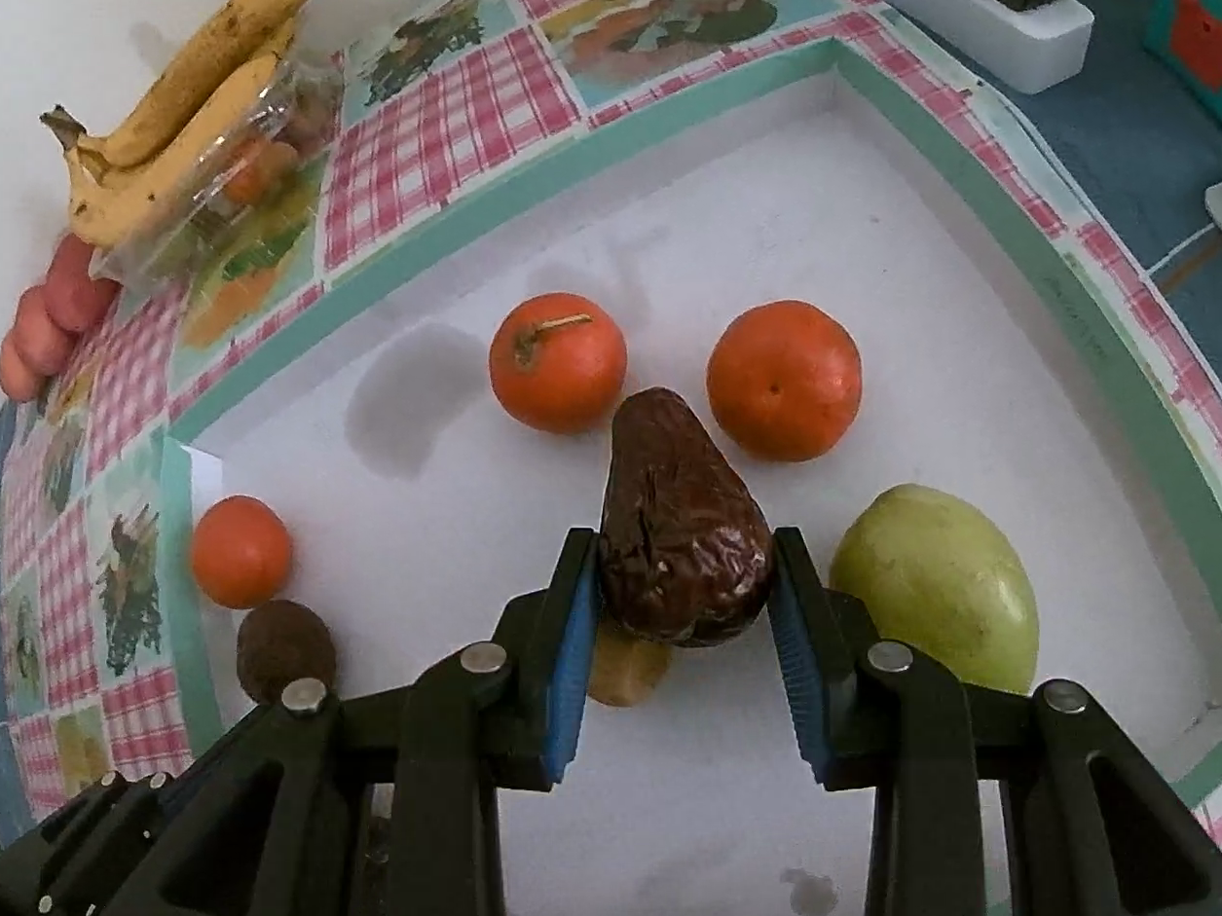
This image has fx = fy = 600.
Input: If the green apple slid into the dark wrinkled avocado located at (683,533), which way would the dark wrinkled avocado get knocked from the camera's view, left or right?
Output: Left.
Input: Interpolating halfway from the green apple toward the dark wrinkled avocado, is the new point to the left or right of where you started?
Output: Left.
